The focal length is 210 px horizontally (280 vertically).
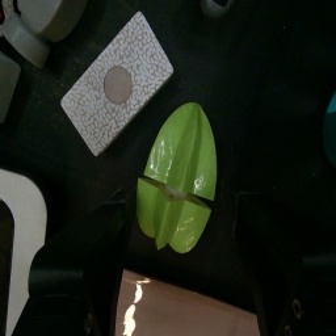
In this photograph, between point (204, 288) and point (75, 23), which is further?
point (204, 288)

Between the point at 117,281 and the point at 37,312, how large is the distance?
0.148ft

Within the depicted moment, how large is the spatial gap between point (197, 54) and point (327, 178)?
0.14 m

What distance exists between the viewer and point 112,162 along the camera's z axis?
0.591ft

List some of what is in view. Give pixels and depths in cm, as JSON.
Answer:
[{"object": "grey speckled card", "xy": [121, 83], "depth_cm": 15.1}, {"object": "black table", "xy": [261, 92], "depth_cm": 17.4}, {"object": "starfruit", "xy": [178, 176], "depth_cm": 14.2}]

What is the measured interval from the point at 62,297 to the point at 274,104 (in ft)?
0.59

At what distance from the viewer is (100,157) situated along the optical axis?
18.0 cm

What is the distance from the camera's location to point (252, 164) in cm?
18.1

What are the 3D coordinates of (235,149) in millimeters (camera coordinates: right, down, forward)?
(58, -12, 179)

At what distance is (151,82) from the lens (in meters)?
0.15

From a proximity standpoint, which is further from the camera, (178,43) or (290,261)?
(178,43)

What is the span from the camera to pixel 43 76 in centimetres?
17.1

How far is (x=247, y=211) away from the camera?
10.8 centimetres

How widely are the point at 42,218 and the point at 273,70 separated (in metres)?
0.20

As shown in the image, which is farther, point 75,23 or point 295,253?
point 75,23

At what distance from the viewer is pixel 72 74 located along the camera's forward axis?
0.17 meters

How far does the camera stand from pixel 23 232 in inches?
6.00

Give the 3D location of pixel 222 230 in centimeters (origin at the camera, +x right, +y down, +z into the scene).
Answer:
(4.9, 4.3, 18.8)
